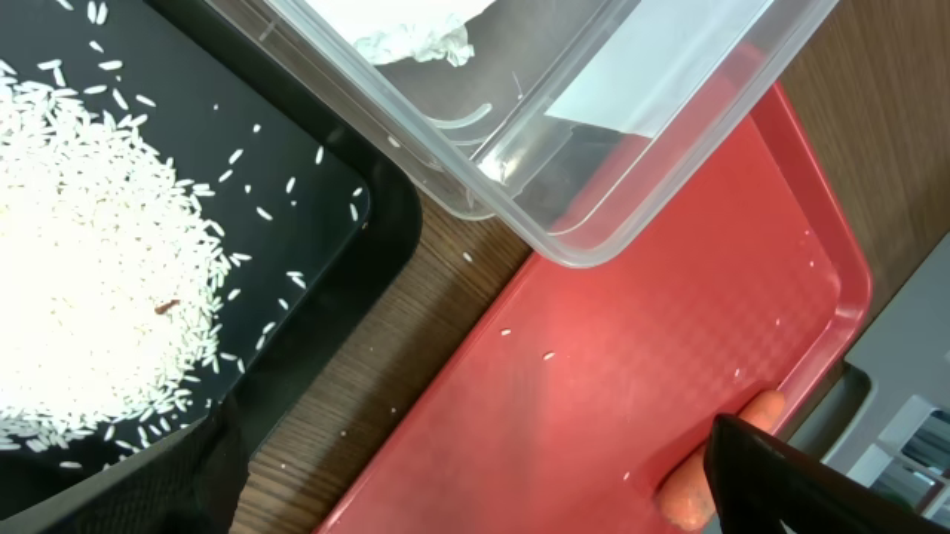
> How far must you still advance to be level with the black tray near <343, 223>?
A. 0.07 meters
B. 0.03 meters
C. 0.04 meters
D. 0.12 meters
D.
> Is the tool tip left of the black tray near <343, 223>?
A. No
B. Yes
A.
